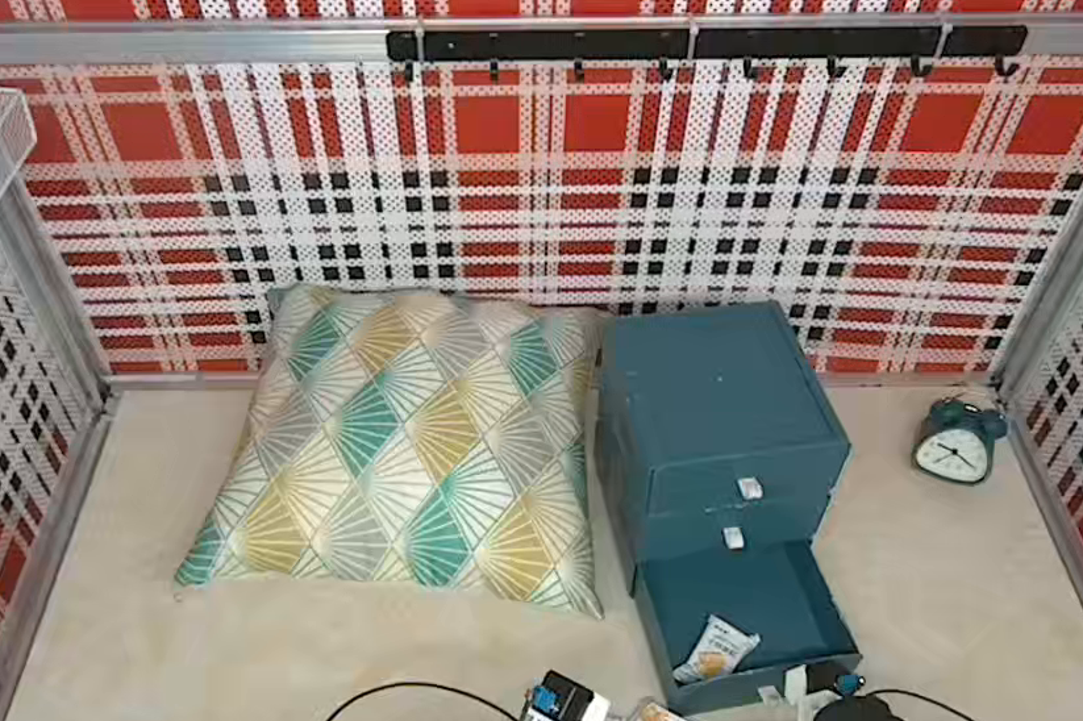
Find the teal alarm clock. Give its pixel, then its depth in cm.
(957, 440), 109.8 cm
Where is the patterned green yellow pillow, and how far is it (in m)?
(402, 440), 0.962 m
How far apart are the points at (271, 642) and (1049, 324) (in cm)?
98.3
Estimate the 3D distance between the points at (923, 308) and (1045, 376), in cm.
17.9
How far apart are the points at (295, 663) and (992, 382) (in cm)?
95.0
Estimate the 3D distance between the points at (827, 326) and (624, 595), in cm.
48.1
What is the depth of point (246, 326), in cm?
124.6
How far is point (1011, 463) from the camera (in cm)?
115.4
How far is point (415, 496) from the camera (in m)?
0.948
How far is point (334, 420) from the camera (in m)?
0.977
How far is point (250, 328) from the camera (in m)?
1.250
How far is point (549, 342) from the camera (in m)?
1.085
